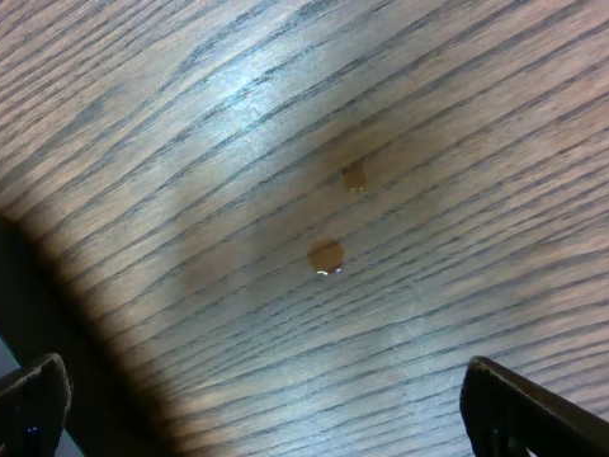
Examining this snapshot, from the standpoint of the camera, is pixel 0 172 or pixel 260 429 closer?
pixel 0 172

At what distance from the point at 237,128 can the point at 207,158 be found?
0.015 m

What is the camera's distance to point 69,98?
0.140 m

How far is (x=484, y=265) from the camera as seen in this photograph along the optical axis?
155mm

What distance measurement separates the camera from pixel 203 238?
15.3cm

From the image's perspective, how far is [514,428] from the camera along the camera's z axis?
0.081 m

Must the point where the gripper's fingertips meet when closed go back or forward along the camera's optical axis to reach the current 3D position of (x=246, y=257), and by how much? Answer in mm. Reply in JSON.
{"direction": "forward", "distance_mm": 61}

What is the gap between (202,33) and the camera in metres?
0.135

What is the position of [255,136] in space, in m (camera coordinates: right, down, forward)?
(-0.017, -0.032, 0.143)

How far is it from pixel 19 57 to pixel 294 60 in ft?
0.323

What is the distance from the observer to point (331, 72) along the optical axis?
138 millimetres

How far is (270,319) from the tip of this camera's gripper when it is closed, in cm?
6.7

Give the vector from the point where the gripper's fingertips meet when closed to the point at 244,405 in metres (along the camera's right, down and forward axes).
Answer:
(-0.016, 0.040, 0.078)

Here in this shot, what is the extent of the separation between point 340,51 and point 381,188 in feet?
0.157

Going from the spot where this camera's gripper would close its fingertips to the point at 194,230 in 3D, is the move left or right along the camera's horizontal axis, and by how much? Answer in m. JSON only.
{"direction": "left", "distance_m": 0.032}

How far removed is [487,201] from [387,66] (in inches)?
2.27

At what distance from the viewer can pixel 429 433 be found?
17.4cm

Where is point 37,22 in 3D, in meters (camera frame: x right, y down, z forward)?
(-0.093, -0.072, 0.133)

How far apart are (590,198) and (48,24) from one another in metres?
0.195

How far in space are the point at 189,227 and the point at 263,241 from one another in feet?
0.093

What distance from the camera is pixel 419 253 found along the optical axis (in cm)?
15.4

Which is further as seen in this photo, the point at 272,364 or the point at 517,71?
the point at 272,364

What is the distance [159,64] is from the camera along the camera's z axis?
13.7 cm

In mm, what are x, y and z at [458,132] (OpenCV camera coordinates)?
(51, -32, 143)

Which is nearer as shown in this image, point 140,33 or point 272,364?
point 140,33
